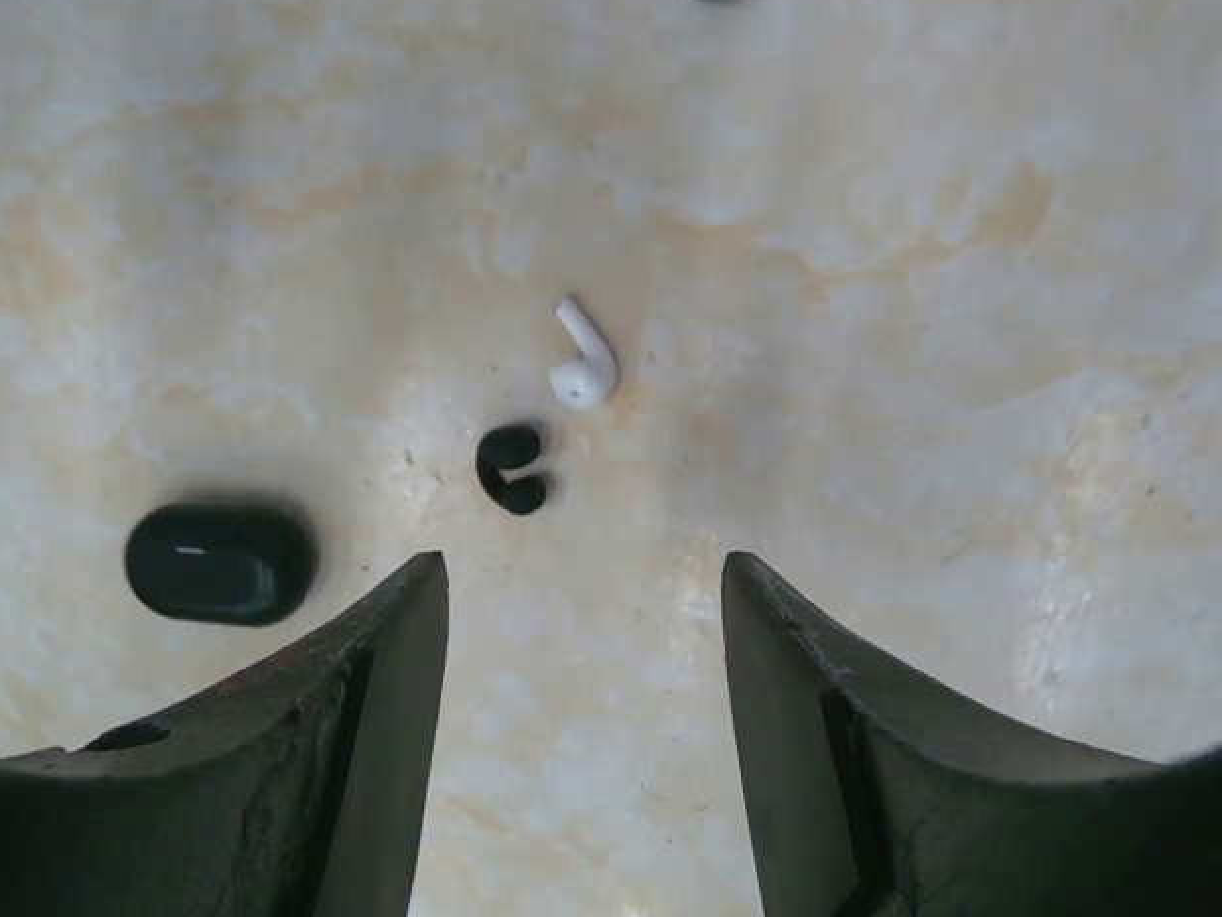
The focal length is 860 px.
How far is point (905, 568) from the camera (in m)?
0.230
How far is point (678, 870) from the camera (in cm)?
26.1
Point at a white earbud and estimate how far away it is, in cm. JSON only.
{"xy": [582, 377], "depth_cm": 24.4}
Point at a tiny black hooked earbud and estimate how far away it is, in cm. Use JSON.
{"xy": [507, 450], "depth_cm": 24.7}
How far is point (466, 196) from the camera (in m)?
0.250
